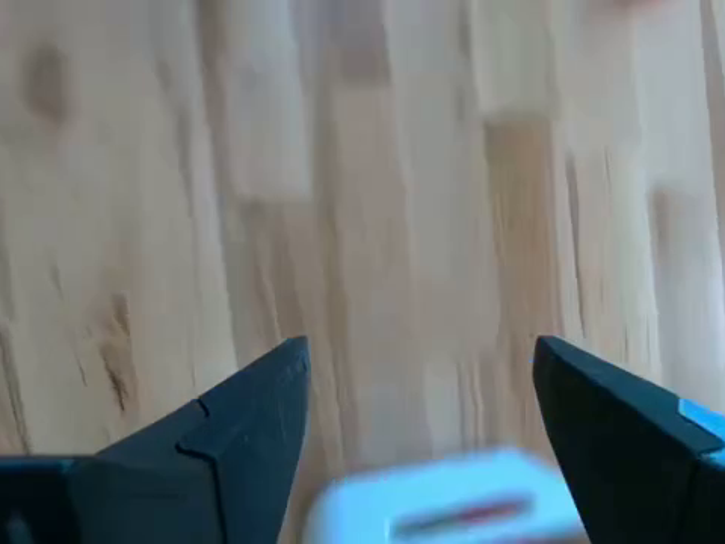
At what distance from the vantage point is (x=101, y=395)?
220 mm

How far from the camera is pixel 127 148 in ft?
0.719

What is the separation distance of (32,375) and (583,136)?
0.943ft

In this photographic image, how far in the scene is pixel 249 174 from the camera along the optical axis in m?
0.228

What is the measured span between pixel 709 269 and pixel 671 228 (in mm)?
34

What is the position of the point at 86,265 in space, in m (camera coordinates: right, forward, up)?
(-0.121, 0.218, 0.003)

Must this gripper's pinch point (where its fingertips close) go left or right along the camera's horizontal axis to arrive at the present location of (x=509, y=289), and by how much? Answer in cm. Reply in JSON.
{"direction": "right", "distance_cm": 6.1}

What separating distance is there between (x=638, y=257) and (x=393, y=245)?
13.7 cm

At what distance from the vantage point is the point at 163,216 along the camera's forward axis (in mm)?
222

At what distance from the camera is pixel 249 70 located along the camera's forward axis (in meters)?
0.227

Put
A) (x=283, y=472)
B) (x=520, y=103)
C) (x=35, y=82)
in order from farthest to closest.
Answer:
(x=520, y=103), (x=35, y=82), (x=283, y=472)

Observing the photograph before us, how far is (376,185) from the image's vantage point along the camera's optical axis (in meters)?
0.237

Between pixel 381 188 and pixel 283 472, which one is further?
pixel 381 188

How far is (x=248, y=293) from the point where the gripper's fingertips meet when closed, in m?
0.138

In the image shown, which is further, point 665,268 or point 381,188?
point 665,268

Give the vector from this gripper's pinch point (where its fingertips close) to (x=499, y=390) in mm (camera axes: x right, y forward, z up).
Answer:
(56, 141, -42)

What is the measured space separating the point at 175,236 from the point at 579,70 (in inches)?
8.64

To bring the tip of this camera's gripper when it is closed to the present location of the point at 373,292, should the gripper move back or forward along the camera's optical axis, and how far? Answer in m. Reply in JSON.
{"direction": "forward", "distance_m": 0.130}

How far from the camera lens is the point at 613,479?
0.245 ft

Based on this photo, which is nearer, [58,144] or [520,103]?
[58,144]

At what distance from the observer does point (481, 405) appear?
24.8 cm

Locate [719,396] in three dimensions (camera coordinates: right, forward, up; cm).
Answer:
(20.5, 27.0, -7.2)

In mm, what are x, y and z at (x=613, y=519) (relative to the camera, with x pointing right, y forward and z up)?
(40, 75, -39)

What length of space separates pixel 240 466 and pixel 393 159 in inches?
7.55

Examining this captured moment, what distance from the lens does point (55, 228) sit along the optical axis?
0.707 feet

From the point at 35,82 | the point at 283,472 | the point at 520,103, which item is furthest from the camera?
the point at 520,103

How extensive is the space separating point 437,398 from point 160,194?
0.163m
